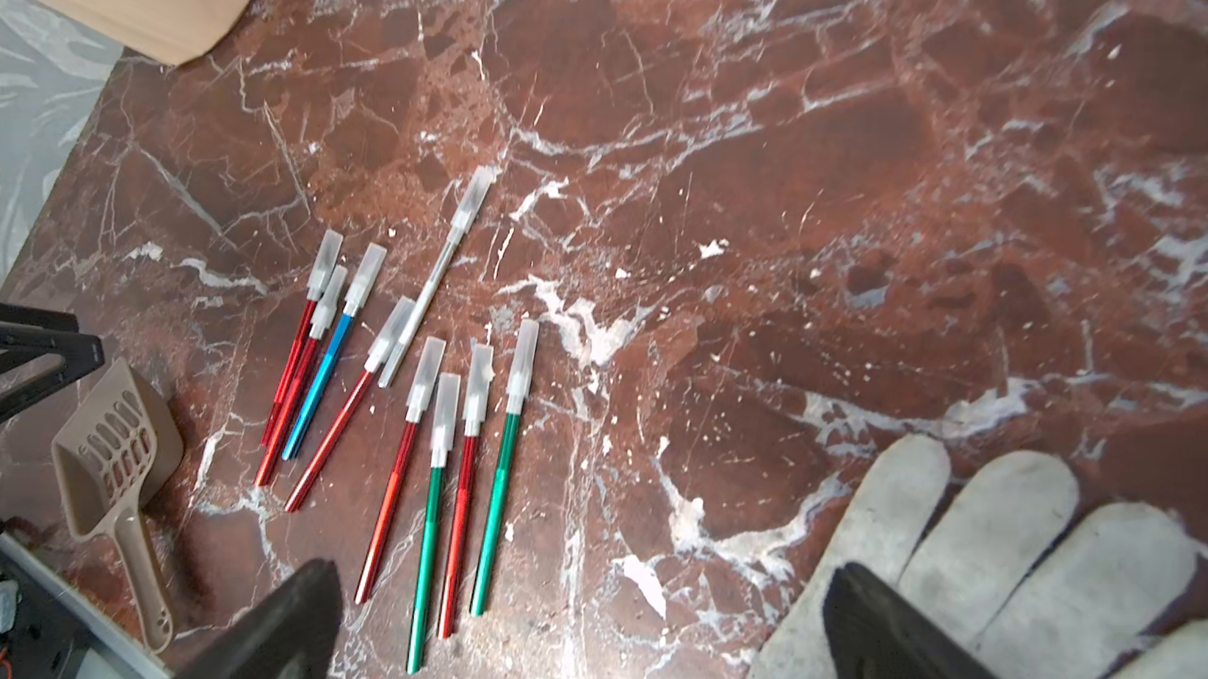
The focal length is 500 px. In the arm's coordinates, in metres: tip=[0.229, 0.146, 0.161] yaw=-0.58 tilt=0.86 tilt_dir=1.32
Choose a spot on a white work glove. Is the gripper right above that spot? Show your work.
White work glove: at (996, 581)
Spot straight below the gripper: (697, 525)
Error right in the picture ≈ 0.110 m
Error up in the picture ≈ -0.015 m
Picture right, in the arm's axes = (cos(yaw), sin(yaw)) = (cos(-0.58), sin(-0.58)) = (0.836, -0.548)
Picture up, in the arm's axes = (-sin(yaw), cos(yaw)) = (0.548, 0.836)
Move = error right · picture right + error up · picture up = 0.110 · (0.836, -0.548) + (-0.015) · (0.548, 0.836) = (0.084, -0.073) m
New position = tip + move = (0.229, 0.146) + (0.084, -0.073) = (0.313, 0.073) m
Length of the move = √(0.084² + (-0.073)²) = 0.111 m
Lined up (within 0.02 m)? 0.111 ≥ 0.02, so no
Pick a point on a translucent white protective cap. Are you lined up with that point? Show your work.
Translucent white protective cap: at (522, 360)
Spot straight below the gripper: (697, 525)
Error right in the picture ≈ -0.089 m
Error up in the picture ≈ 0.078 m
Picture right, in the arm's axes = (cos(yaw), sin(yaw)) = (cos(-0.58), sin(-0.58)) = (0.836, -0.548)
Picture up, in the arm's axes = (-sin(yaw), cos(yaw)) = (0.548, 0.836)
Move = error right · picture right + error up · picture up = -0.089 · (0.836, -0.548) + 0.078 · (0.548, 0.836) = (-0.032, 0.114) m
New position = tip + move = (0.229, 0.146) + (-0.032, 0.114) = (0.197, 0.260) m
Length of the move = √((-0.032)² + 0.114²) = 0.118 m
Lined up (within 0.02 m)? 0.118 ≥ 0.02, so no
